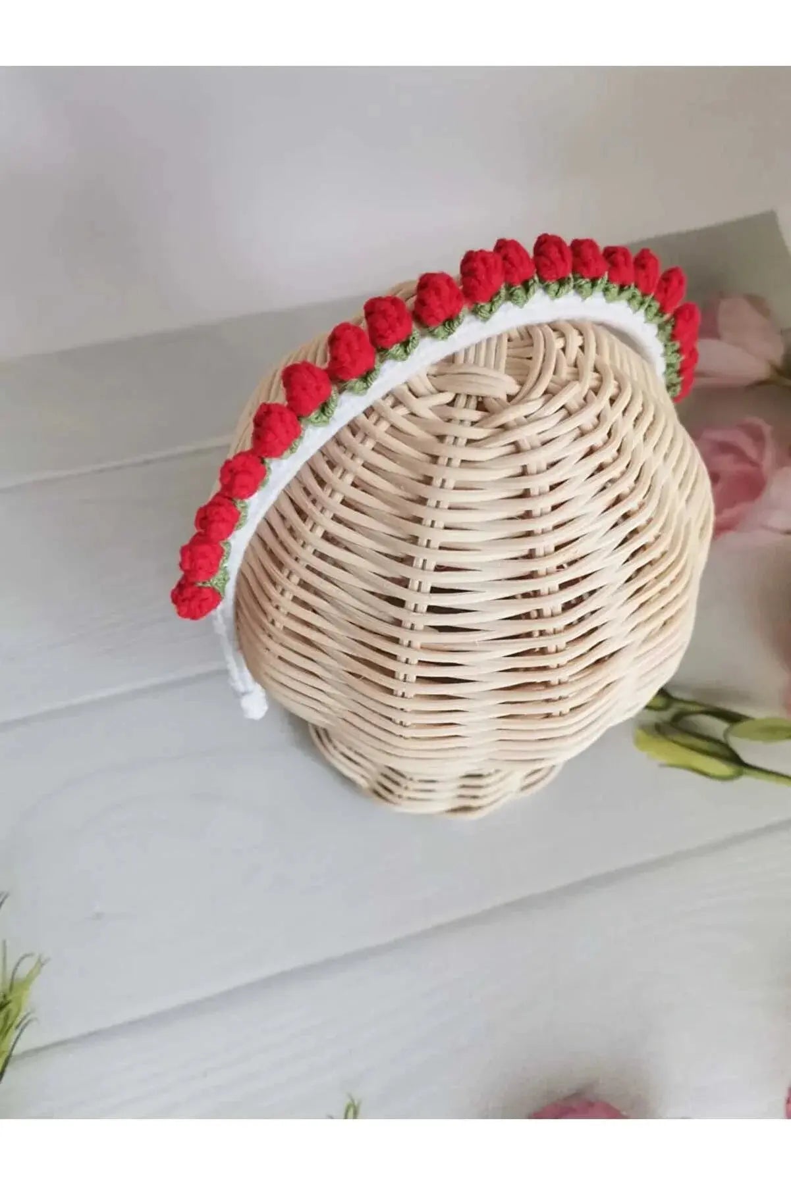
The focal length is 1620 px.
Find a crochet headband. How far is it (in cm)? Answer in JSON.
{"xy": [398, 359], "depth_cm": 45.4}
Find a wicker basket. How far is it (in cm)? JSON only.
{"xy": [465, 524], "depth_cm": 46.3}
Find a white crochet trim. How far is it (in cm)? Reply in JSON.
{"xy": [382, 387], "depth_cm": 45.8}
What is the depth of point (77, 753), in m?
0.637
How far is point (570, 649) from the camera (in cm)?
48.0
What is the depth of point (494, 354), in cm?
47.3
